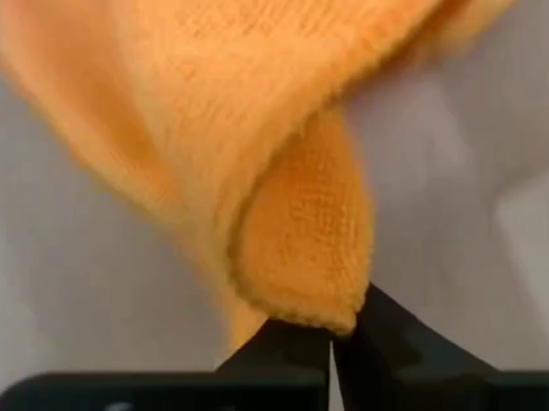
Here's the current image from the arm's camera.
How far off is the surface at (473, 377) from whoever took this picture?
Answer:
About 3.9 centimetres
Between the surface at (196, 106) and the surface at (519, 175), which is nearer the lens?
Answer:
The surface at (196, 106)
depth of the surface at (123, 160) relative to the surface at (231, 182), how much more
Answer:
About 2.3 centimetres
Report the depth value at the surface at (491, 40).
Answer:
About 13.0 centimetres
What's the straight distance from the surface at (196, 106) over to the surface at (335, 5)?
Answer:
About 3.9 centimetres
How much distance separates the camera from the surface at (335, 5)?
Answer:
About 9.4 centimetres
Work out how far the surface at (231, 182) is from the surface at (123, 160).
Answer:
About 3.9 centimetres
